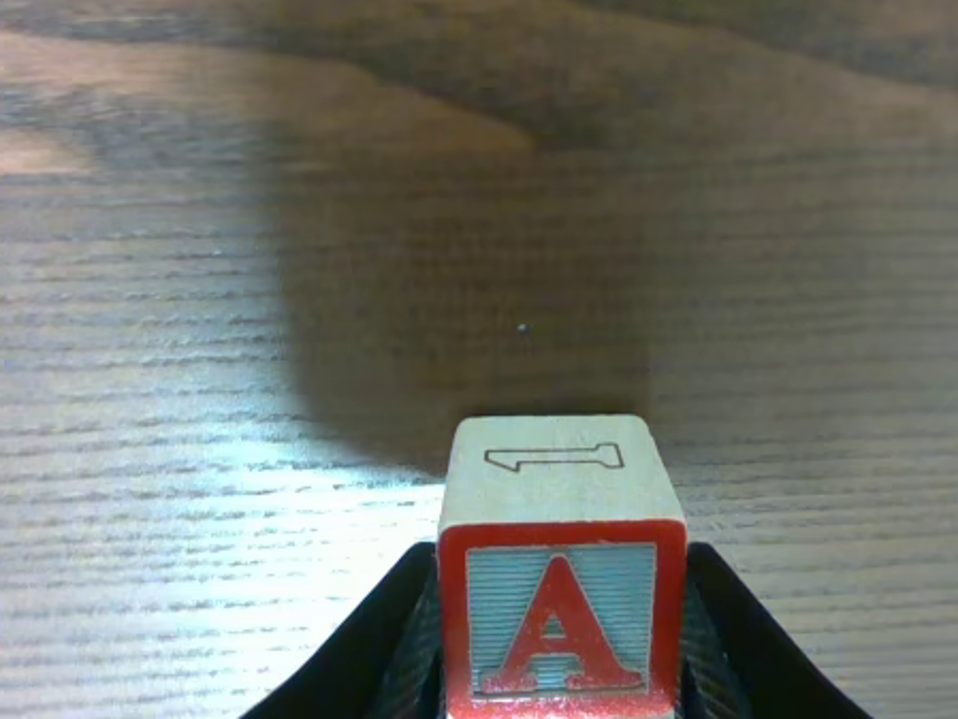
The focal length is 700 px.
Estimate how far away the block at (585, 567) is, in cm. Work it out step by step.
Real size ≈ 2.7 cm
Edge pixels: (438, 567), (683, 567)
Size in the image = 683 − 438 = 245 px
Depth = focal length × real size ÷ size in the image = 700 × 2.7 ÷ 245 = 7.7 cm
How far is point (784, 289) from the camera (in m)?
0.108
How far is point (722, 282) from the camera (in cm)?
10.7
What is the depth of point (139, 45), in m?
0.090
